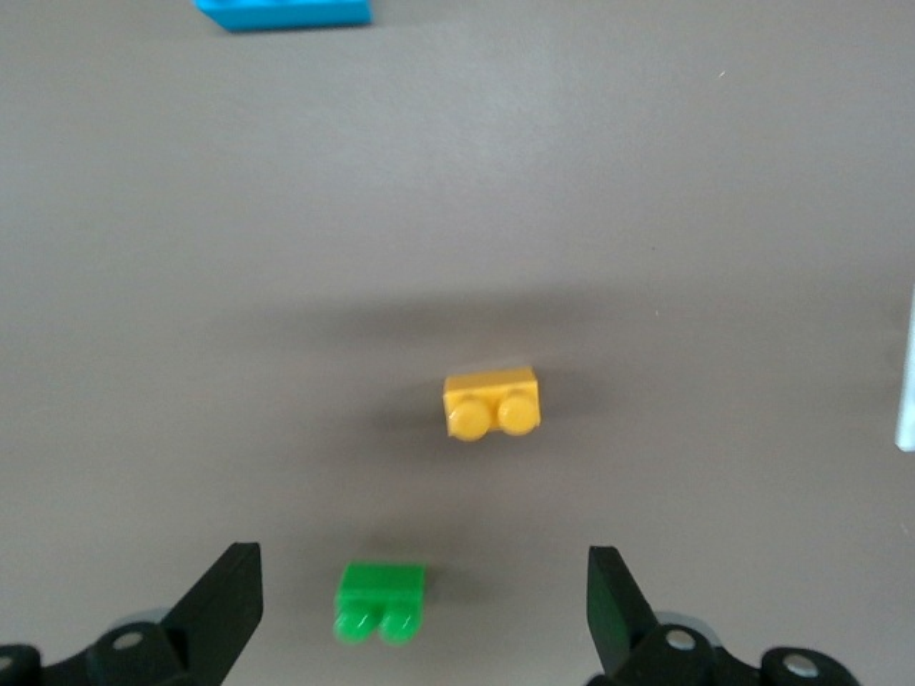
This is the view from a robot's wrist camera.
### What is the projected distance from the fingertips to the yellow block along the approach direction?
0.207m

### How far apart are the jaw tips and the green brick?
0.278m

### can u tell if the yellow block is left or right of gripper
Right

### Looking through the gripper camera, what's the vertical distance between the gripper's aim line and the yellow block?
Up: 0.006m

